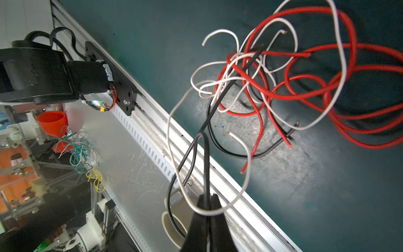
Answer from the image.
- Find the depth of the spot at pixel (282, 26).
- 13.6cm
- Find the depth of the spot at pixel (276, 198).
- 18.2cm
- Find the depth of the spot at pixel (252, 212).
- 20.9cm
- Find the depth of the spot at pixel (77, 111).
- 52.6cm
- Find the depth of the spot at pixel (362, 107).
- 12.0cm
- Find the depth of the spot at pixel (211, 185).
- 24.1cm
